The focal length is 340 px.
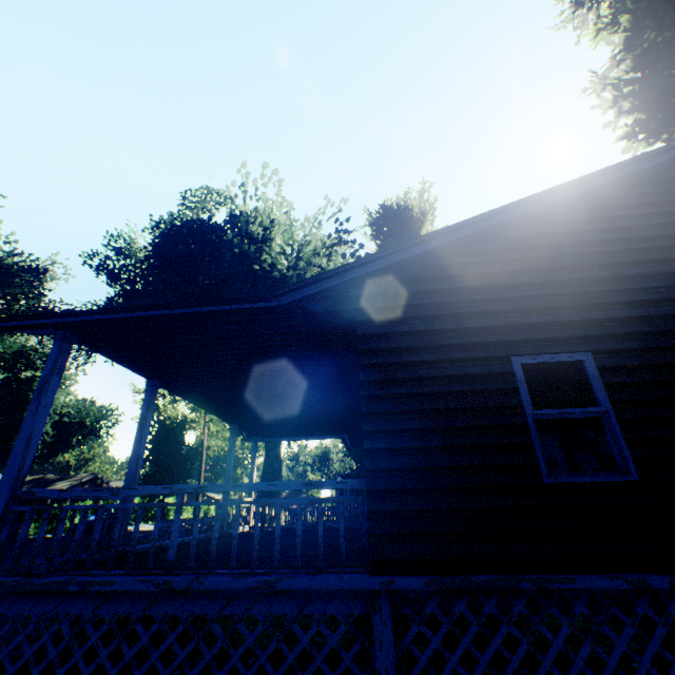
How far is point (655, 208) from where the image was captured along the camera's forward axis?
5480mm

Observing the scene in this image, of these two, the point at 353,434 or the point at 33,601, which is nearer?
the point at 33,601

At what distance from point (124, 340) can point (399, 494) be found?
5.24 metres

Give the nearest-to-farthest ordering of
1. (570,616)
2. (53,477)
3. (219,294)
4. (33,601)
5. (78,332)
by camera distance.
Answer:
1. (570,616)
2. (33,601)
3. (78,332)
4. (219,294)
5. (53,477)

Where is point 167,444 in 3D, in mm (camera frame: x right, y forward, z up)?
(-11166, 22125, -7018)

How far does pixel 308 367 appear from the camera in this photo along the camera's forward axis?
24.3 feet

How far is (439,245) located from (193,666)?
6.46 metres

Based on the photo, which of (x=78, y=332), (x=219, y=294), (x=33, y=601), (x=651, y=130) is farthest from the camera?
(x=219, y=294)

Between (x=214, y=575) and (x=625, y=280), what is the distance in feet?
22.5

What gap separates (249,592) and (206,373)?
15.5 feet

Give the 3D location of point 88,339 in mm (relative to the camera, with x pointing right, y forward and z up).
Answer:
(-4377, 5922, -28)

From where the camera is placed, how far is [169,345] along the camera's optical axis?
6227mm

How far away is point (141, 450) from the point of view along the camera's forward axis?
23.7 ft

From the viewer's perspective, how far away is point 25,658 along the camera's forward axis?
380 centimetres

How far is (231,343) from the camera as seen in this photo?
6203mm

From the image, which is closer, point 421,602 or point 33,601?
point 421,602

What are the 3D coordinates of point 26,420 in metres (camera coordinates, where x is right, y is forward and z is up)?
(-4.61, 5.00, -1.23)

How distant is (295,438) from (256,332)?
33.2 feet

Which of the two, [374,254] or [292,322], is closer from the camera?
[374,254]

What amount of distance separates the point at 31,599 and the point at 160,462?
19.8 metres

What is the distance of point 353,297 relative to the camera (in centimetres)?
534

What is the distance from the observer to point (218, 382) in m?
8.13

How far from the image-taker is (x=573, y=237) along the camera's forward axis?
17.7 feet
